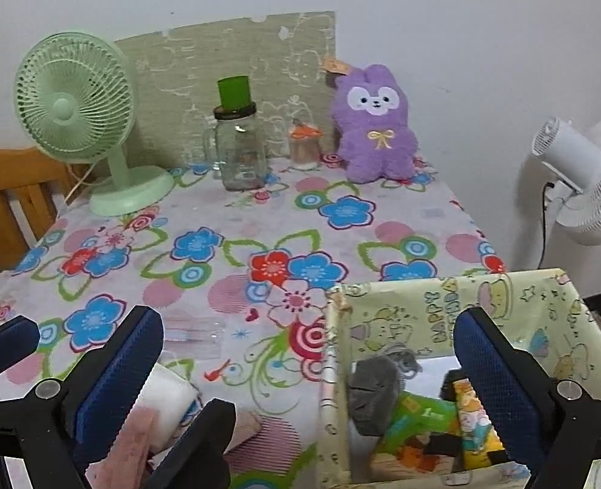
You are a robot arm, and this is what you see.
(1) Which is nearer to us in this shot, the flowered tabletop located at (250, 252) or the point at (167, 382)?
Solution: point at (167, 382)
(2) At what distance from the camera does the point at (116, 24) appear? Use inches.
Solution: 22.0
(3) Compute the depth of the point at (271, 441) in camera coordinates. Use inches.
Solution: 10.5
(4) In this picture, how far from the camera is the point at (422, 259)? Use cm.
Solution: 43.3
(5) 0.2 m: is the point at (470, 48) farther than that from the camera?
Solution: yes
